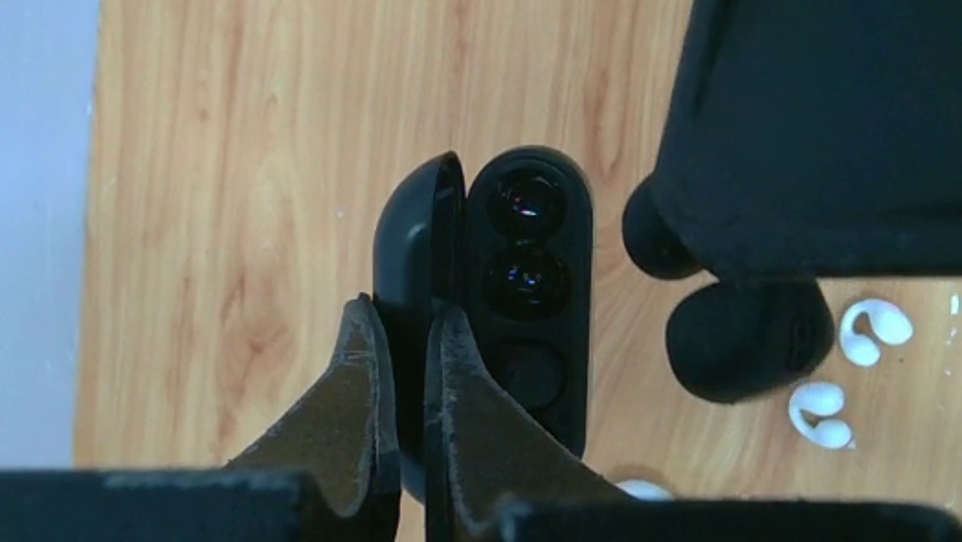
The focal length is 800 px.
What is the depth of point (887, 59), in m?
0.049
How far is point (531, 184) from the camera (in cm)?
14.7
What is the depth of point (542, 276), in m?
0.146
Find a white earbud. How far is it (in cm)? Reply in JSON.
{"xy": [891, 324], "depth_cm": 31.3}
